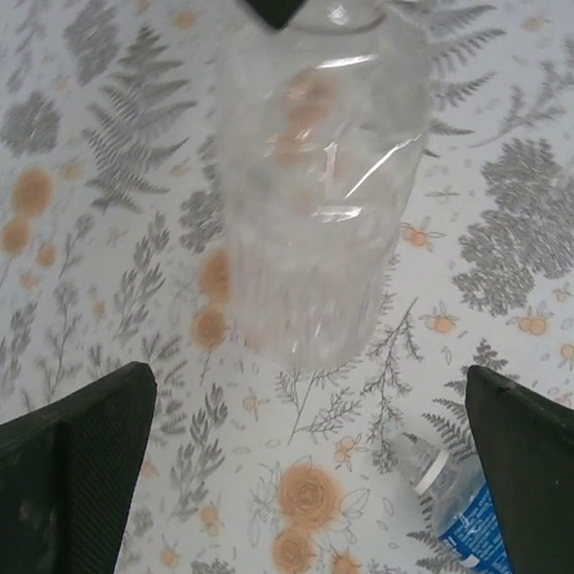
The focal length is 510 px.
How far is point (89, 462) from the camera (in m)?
0.108
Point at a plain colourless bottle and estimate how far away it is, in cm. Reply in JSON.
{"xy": [324, 97], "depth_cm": 36.0}
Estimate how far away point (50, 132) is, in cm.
43.1
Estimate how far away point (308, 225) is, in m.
0.358
